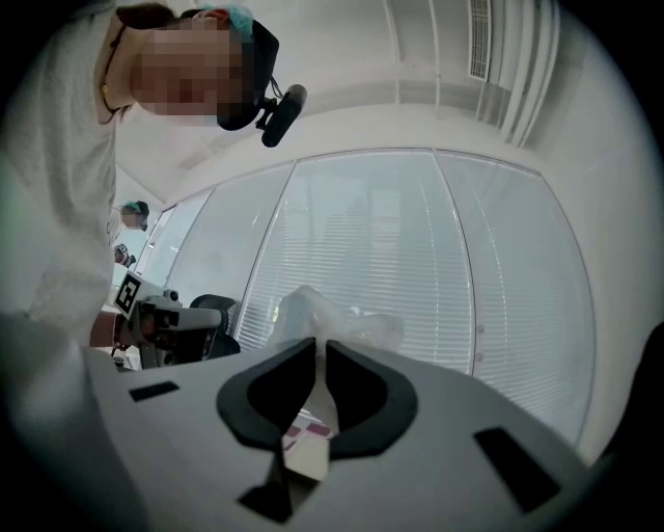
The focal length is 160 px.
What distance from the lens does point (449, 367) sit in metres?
0.440

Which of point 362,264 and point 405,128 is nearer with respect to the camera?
point 362,264

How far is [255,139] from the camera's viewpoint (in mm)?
1786

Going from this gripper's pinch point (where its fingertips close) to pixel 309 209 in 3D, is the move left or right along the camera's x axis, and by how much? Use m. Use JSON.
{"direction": "left", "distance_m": 0.079}

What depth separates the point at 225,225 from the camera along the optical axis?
3.697ft

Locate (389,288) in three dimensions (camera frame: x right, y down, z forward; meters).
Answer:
(0.280, 0.093, 0.634)

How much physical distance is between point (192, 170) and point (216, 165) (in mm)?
931

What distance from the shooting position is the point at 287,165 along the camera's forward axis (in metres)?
1.215

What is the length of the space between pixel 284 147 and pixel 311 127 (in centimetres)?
44.2

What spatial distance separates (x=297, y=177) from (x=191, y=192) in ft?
6.273

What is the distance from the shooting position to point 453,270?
57.1 cm

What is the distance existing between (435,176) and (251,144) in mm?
2258

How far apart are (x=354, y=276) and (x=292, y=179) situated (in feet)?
3.011

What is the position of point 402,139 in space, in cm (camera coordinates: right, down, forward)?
(61.8, -99.9, 96.2)

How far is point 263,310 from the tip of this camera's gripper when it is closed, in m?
0.732

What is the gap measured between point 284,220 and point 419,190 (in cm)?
83.0

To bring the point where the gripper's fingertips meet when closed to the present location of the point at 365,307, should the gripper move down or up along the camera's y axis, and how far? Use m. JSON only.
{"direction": "down", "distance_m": 0.117}

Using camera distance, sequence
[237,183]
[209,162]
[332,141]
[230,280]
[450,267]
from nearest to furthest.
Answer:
[450,267], [230,280], [332,141], [237,183], [209,162]

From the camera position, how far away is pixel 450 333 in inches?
19.29

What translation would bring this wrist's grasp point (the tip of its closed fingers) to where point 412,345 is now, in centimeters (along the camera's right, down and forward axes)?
(35.0, 25.3, 41.5)

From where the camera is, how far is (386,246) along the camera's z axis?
0.707 metres

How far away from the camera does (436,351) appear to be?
0.483 meters

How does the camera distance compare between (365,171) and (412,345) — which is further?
(365,171)

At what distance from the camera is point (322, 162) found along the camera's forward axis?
1103 millimetres

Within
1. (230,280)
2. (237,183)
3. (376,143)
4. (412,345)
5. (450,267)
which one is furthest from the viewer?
(237,183)

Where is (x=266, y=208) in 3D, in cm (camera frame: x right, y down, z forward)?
(-41.3, -41.8, 105.3)

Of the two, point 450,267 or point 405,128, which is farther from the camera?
point 405,128
